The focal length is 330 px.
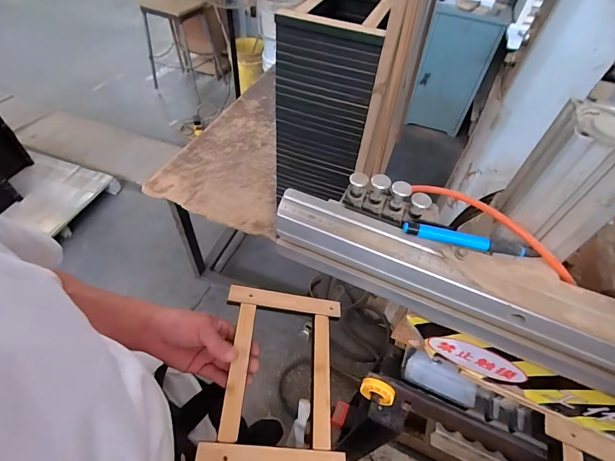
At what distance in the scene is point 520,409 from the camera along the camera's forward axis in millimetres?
471

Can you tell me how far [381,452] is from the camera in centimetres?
82.9

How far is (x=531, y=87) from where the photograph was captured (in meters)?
0.69

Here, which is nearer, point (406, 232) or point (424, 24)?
point (406, 232)

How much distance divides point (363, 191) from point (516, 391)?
29.9cm

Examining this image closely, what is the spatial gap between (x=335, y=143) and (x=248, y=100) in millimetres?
1208

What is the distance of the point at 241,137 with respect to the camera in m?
1.47

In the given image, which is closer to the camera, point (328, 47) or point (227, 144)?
point (328, 47)

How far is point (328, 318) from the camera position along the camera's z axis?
1.751ft

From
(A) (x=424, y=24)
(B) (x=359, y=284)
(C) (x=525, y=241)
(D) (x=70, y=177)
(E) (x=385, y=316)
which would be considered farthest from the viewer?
(D) (x=70, y=177)

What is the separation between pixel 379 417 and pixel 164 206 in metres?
2.09

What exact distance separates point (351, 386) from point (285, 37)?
4.392 feet

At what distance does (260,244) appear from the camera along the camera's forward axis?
1896mm

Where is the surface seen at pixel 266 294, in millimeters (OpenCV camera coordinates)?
(-66, 103, 535)

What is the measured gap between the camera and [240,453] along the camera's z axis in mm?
392

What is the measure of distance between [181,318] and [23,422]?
0.835 ft

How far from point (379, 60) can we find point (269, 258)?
56.46 inches

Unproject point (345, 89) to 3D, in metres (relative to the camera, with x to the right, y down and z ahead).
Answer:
(0.070, -0.257, 0.609)

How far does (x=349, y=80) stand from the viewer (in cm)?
59.7

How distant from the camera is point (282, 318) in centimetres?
157.9

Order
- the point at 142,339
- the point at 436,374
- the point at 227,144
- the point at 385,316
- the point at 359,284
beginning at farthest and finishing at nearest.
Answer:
the point at 385,316 → the point at 227,144 → the point at 436,374 → the point at 142,339 → the point at 359,284

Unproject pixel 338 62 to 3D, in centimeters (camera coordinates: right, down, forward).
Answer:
(5.4, -29.3, 58.1)
